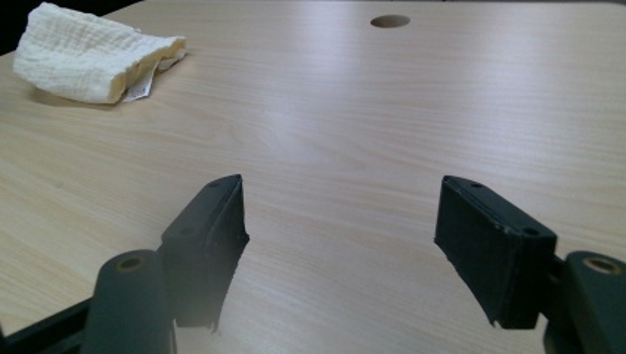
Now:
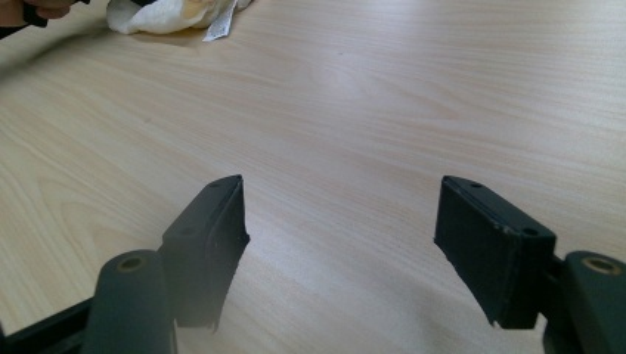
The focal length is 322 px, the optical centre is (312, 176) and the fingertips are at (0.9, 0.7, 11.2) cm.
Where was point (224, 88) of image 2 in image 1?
[145, 148]
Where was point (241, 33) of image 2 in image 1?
[165, 93]
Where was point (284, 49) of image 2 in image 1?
[208, 108]
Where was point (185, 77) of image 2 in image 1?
[104, 139]
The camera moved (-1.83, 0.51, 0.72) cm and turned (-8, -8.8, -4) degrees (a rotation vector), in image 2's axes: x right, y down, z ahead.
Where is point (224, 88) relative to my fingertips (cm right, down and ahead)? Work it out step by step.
Match in image 1: (145, 148)
Lens distortion: small
With the camera's turn undone = (145, 148) rotated by (8, 8.8, 4) degrees = (204, 96)
Shift in x = 204 - 224 = -20 px
Pixels from centre = 204 - 312 = -108 px
Depth = (focal length * move right - pixels from centre * move ahead) / shift = (322 * (-1.83) - (-108) * 0.72) / (-20) = (-589.26 - (-77.76)) / (-20) = -511.5 / (-20) = 25.6 cm
Right of the camera = (x - centre x) * depth / focal length = (224 - 312) * 25.6 / 322 = -7.0 cm
Down from the camera = (y - centre y) * depth / focal length = (88 - 176) * 25.6 / 322 = -7.0 cm
From the fingertips = (right, down, depth) - fingertips = (-7.0, -7.0, 25.6) - (0.9, 0.7, 11.2) = (-7.9, -7.7, 14.4) cm
Between the fingers? no
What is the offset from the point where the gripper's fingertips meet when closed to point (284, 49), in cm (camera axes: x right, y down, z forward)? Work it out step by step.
Match in image 1: (208, 108)
Lens distortion: small
With the camera's turn undone = (208, 108) rotated by (8, 8.8, 4) degrees = (264, 57)
Shift in x = 264 - 284 = -20 px
Pixels from centre = 264 - 312 = -48 px
Depth = (focal length * move right - pixels from centre * move ahead) / shift = (322 * (-1.83) - (-48) * 0.72) / (-20) = (-589.26 - (-34.56)) / (-20) = -554.7 / (-20) = 27.7 cm
Right of the camera = (x - centre x) * depth / focal length = (284 - 312) * 27.7 / 322 = -2.4 cm
Down from the camera = (y - centre y) * depth / focal length = (49 - 176) * 27.7 / 322 = -10.9 cm
From the fingertips = (right, down, depth) - fingertips = (-2.4, -10.9, 27.7) - (0.9, 0.7, 11.2) = (-3.3, -11.6, 16.5) cm
Between the fingers? no
